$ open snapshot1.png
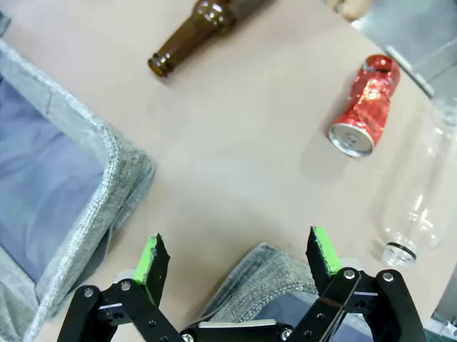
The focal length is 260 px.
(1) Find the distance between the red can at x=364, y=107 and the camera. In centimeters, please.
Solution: approximately 23.1 cm
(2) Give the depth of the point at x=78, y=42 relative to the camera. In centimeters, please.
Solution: approximately 24.4 cm
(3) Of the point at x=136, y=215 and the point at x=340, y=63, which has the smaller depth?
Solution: the point at x=136, y=215
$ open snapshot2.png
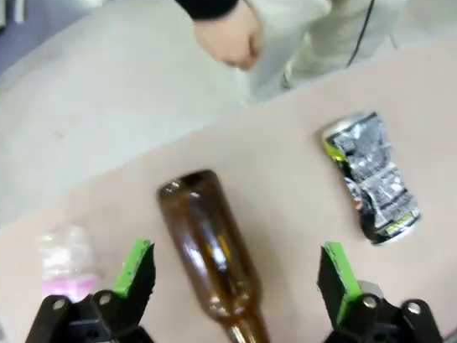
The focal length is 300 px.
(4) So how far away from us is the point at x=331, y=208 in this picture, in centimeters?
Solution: approximately 27.0 cm
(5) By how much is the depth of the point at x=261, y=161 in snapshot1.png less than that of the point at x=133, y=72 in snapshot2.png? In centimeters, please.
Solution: 102.4 cm
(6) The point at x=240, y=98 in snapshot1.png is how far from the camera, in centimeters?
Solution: approximately 26.1 cm
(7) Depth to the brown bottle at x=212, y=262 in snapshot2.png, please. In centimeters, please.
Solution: approximately 22.7 cm
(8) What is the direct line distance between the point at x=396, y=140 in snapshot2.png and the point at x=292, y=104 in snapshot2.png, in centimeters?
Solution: approximately 11.3 cm
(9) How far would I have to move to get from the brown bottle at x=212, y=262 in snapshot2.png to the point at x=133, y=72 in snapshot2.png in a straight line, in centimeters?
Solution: approximately 124.6 cm
